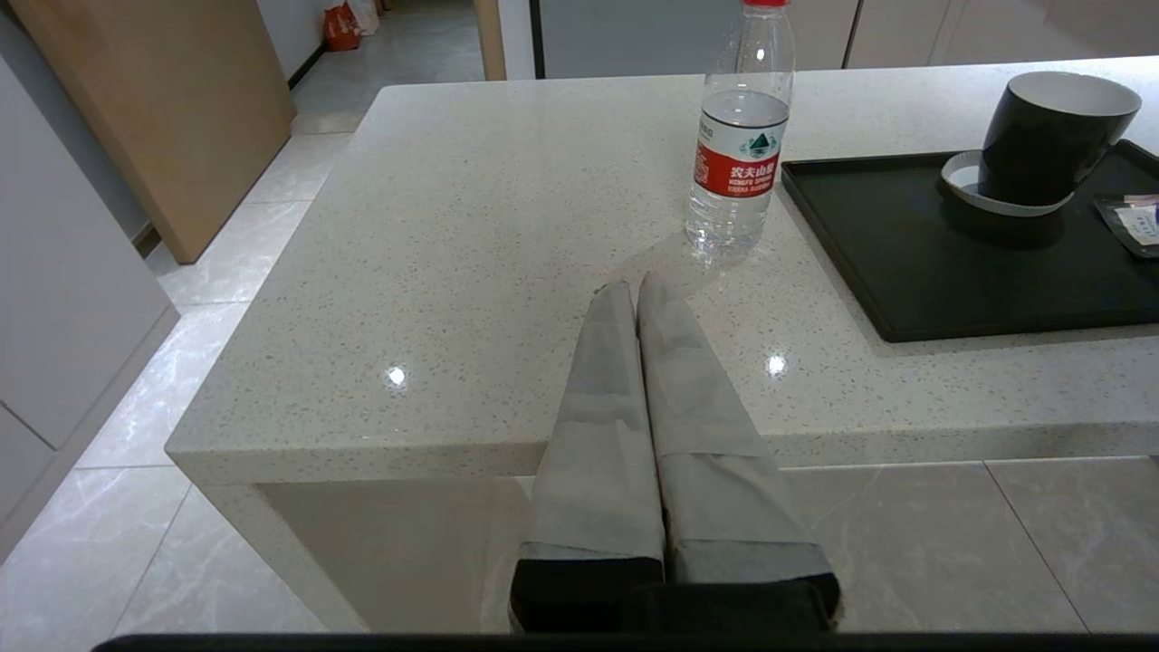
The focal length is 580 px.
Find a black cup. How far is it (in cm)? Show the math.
Pixel: (1050, 136)
Edge pixels: (1038, 205), (1076, 73)
Span in pixels = sqrt((1076 - 1038)^2 + (205 - 73)^2) = 137 px
Actual span: about 10.9 cm
Distance = focal length * actual span / span in pixels = 580 * 10.9 / 137 = 46.1 cm
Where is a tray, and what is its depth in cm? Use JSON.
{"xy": [951, 272], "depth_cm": 45.4}
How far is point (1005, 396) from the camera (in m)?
0.369
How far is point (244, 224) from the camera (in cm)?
239.9
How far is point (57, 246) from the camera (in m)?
1.479
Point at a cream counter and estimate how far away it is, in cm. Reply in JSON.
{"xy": [497, 226], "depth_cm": 53.4}
